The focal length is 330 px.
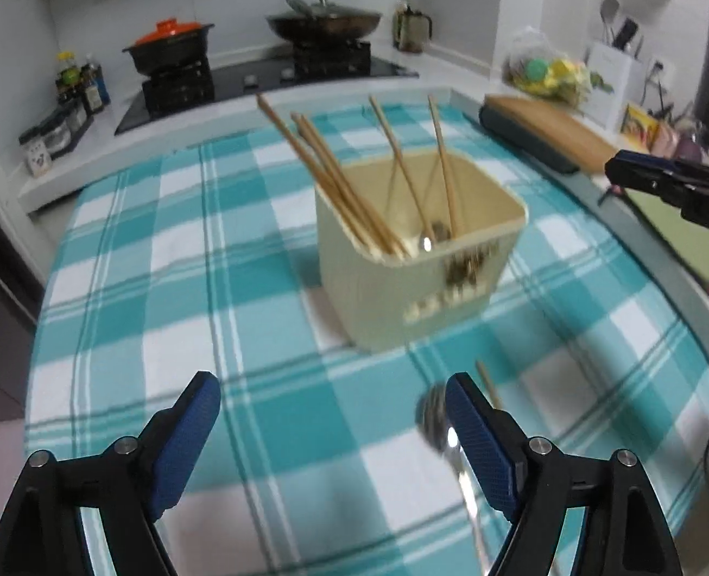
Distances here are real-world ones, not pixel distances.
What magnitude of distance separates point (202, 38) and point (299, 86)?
1.010 ft

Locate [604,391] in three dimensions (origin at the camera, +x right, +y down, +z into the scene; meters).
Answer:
(0.270, 0.109, 0.273)

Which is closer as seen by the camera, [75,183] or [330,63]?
[75,183]

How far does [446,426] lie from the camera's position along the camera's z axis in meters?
0.242

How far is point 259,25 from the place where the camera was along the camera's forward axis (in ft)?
2.767

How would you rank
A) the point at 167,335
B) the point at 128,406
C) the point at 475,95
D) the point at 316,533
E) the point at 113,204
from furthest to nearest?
the point at 475,95 > the point at 113,204 > the point at 167,335 > the point at 128,406 > the point at 316,533

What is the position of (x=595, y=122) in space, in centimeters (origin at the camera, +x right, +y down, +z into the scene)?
(69.7, -46.5, 68.5)

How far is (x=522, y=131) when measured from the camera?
0.539 m

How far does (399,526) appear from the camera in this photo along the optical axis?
0.205 metres

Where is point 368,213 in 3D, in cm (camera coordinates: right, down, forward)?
(1.3, -6.3, 27.9)

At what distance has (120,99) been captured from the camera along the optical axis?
75.6cm

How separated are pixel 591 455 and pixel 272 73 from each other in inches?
38.32

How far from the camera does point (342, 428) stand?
10.17 inches

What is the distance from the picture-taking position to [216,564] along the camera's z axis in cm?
17.4

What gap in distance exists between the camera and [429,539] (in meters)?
0.198

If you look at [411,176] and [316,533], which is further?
[411,176]

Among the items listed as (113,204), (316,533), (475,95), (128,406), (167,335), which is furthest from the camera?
(475,95)

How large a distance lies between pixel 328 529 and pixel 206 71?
957mm

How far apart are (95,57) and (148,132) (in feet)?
2.016

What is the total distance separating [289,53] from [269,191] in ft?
2.711

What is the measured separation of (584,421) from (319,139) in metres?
0.364

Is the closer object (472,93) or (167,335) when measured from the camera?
(167,335)

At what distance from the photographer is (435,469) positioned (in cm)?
23.5
